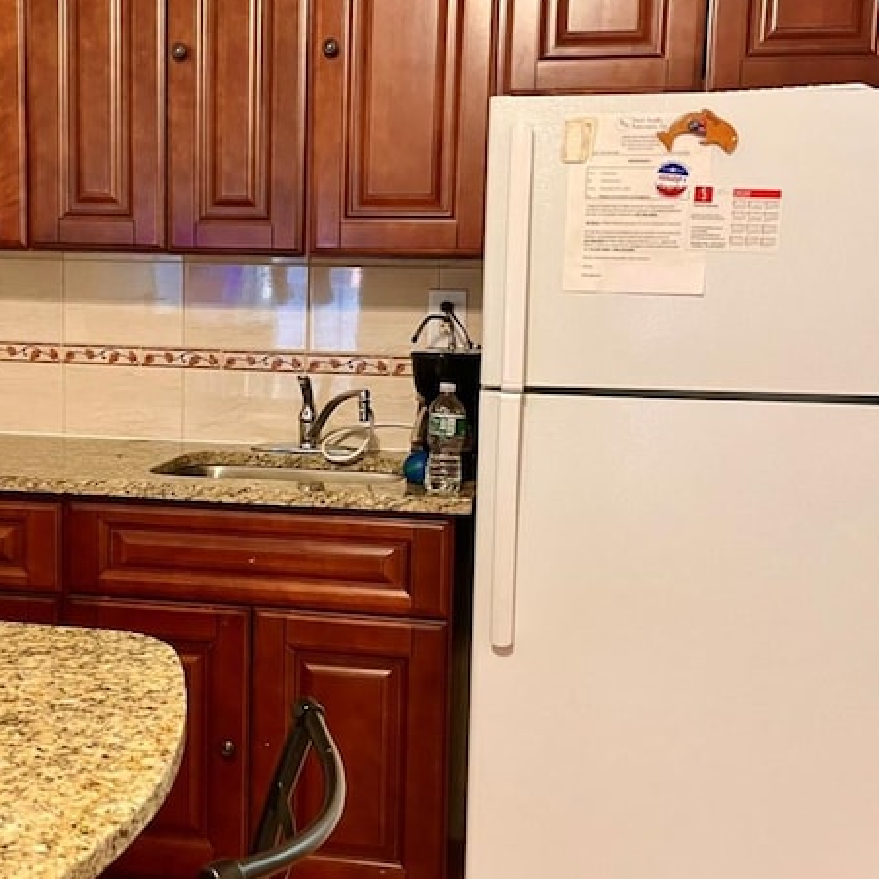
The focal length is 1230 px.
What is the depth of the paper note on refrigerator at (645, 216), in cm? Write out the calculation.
Edge pixels: (636, 114), (636, 296)
Real span ≈ 29.1 cm
Span in the image = 296 − 114 = 182 px
Depth = focal length × real span / span in the image = 1230 × 29.1 / 182 = 196.7 cm
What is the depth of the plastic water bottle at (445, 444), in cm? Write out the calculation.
Edge pixels: (447, 381), (444, 493)
Real span ≈ 21.5 cm
Span in the image = √((447 − 444)² + (493 − 381)²) = 112 px
Depth = focal length × real span / span in the image = 1230 × 21.5 / 112 = 236.1 cm
